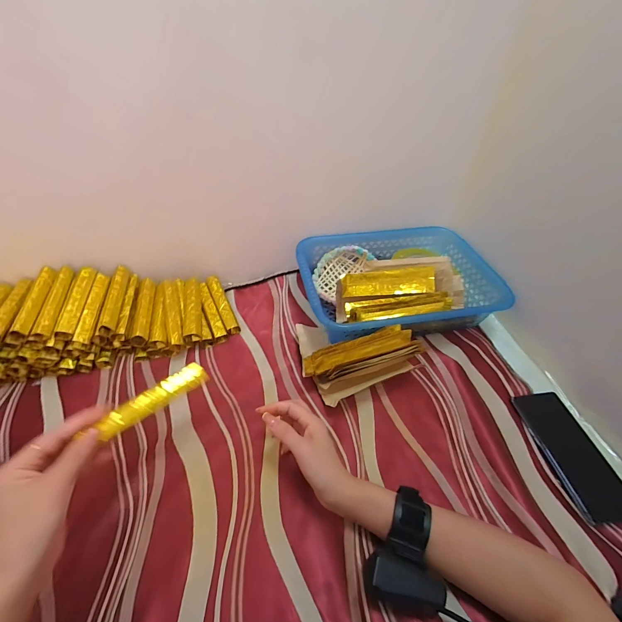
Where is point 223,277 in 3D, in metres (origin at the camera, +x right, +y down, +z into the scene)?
(-0.246, -0.093, 0.877)

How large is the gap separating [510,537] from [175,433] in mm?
395

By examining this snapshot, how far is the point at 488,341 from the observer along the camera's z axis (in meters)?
0.540

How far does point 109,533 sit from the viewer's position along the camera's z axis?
0.348 metres

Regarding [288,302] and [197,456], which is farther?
[288,302]

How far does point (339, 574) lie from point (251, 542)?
0.099 metres

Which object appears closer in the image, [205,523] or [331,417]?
[205,523]

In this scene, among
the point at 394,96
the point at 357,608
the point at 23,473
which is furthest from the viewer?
the point at 394,96

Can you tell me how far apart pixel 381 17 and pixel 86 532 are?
0.961m

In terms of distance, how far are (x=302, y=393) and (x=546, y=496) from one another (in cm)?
32.2

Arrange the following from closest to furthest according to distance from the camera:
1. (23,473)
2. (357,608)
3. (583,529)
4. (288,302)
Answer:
1. (23,473)
2. (357,608)
3. (583,529)
4. (288,302)

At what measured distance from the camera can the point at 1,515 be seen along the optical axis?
0.807 ft

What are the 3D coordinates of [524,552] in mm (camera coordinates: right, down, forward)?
(197, 224, 288)

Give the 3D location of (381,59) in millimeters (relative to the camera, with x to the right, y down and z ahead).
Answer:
(151, -539, 668)

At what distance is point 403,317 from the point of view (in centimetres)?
47.7

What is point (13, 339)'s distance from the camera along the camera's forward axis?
1.438ft

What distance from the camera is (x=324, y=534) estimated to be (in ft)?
1.137

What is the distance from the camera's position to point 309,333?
511 millimetres

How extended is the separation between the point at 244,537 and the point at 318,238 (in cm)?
47.0

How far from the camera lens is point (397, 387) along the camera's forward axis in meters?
0.475

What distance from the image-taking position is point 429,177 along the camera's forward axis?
77.9cm

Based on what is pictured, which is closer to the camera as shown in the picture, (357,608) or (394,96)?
(357,608)

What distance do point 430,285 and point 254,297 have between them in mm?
321
